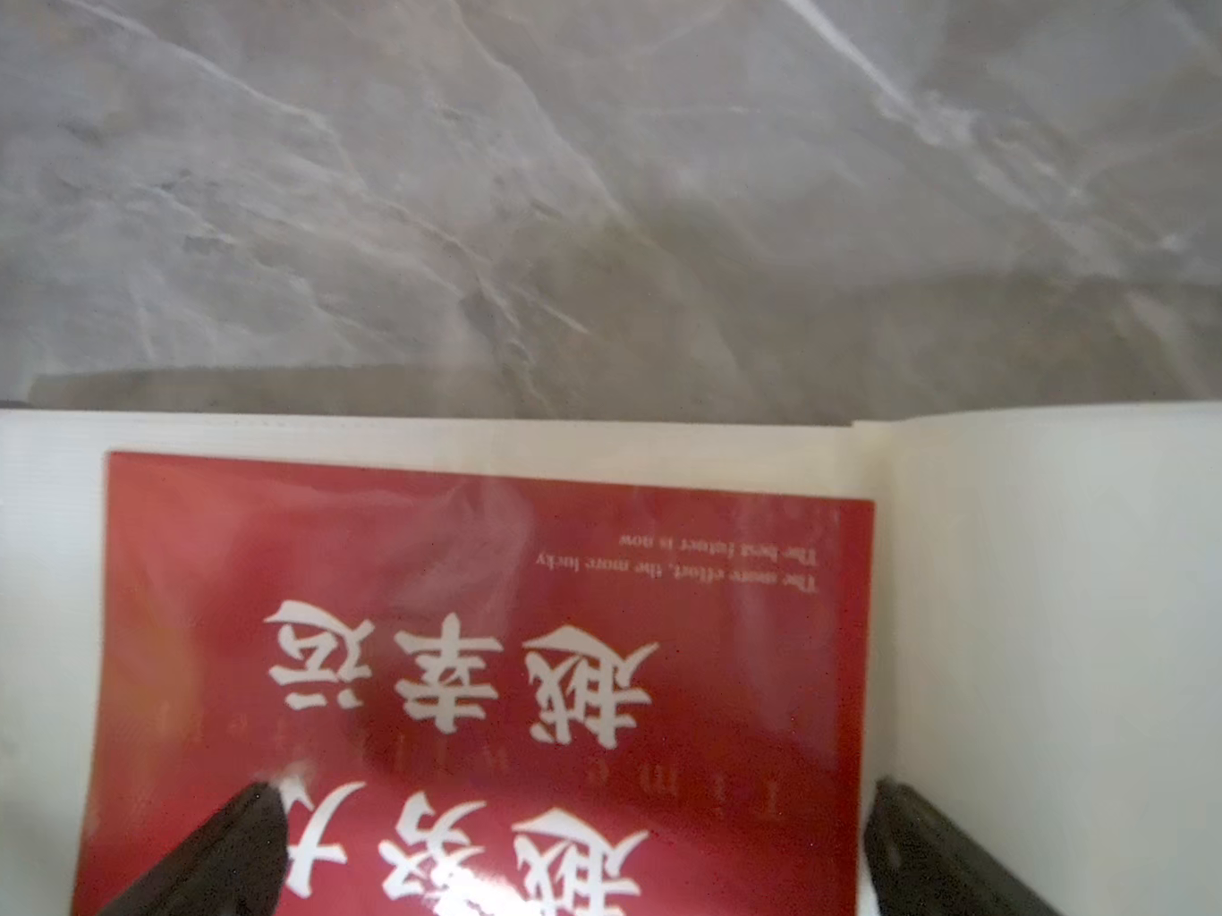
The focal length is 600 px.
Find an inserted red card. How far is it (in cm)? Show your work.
Pixel: (537, 684)
Opposite edges: (96, 725), (859, 773)
Apparent size = sqrt((859 - 96)^2 + (773 - 725)^2) = 765 px
Physical size: about 14.3 cm
Distance = focal length * physical size / apparent size = 600 * 14.3 / 765 = 11.2 cm
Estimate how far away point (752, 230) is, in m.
0.120
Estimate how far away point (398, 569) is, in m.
0.113
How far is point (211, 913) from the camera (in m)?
0.077
